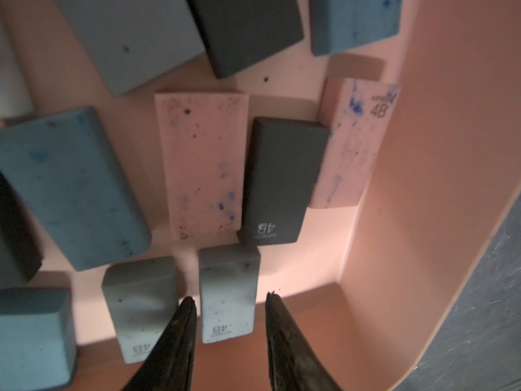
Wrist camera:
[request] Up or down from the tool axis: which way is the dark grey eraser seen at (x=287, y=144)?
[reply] up
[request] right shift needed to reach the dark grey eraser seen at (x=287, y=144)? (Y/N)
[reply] Y
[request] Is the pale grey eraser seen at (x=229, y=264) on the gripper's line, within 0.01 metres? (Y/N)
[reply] N
